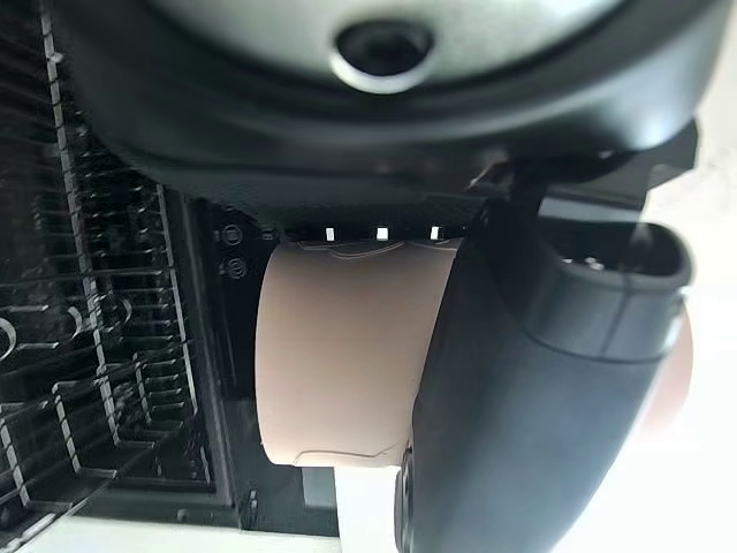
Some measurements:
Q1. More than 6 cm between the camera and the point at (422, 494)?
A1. Yes.

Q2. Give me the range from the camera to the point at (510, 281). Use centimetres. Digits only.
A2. 5.8

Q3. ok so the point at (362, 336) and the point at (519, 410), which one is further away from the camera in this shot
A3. point at (362, 336)

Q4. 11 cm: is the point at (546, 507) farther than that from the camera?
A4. No.

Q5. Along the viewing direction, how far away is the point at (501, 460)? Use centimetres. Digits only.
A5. 6.9

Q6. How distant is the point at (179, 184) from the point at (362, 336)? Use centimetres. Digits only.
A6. 5.2

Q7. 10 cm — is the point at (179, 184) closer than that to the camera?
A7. Yes.

